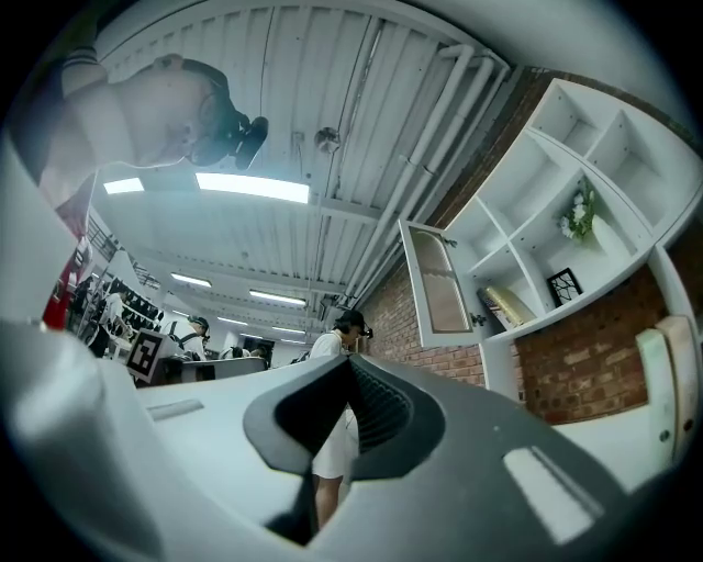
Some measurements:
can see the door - True.
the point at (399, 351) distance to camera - 1.65m.
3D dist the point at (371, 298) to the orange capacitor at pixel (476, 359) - Orange capacitor not visible.
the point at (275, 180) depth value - 1.23m.
